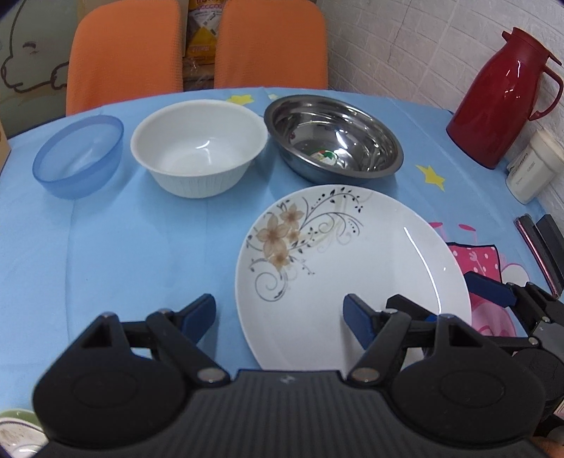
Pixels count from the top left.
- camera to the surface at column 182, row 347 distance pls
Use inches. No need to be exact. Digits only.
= 3
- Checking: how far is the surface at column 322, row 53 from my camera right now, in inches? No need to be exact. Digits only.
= 28
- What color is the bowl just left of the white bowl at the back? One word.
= Blue
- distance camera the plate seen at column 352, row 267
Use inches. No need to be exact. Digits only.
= 8
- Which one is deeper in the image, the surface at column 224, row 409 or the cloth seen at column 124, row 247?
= cloth seen at column 124, row 247
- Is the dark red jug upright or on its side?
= Upright
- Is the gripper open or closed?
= It is open
